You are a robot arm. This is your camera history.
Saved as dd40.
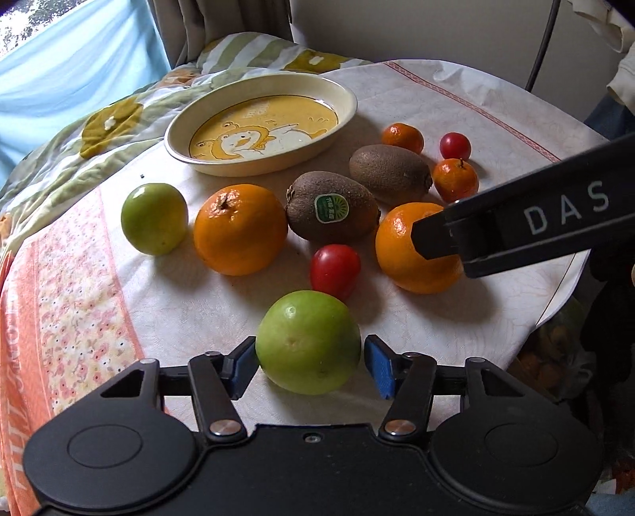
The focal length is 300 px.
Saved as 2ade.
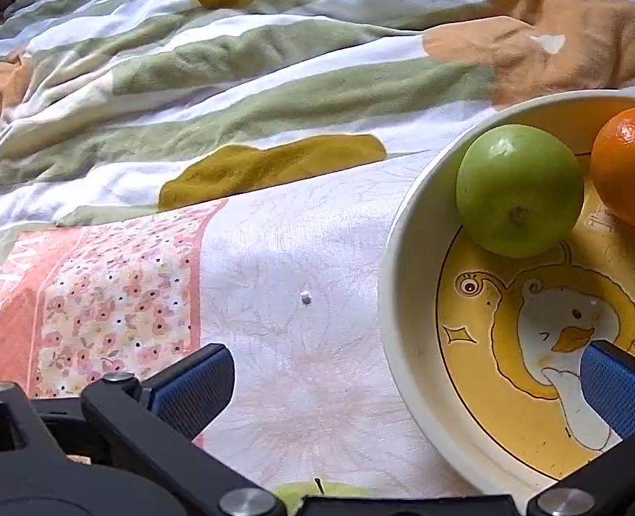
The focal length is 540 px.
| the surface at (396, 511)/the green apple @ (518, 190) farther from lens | The green apple @ (518, 190) |
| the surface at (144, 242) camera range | 0.310 m |
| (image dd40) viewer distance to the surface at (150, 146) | 0.632 m |
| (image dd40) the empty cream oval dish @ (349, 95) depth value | 0.263 m |
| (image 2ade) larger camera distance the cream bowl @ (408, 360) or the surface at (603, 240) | The surface at (603, 240) |
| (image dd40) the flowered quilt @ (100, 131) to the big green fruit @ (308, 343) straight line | 1.004 m |
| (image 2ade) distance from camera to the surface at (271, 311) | 0.254 m |
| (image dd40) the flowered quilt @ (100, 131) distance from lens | 0.677 m |
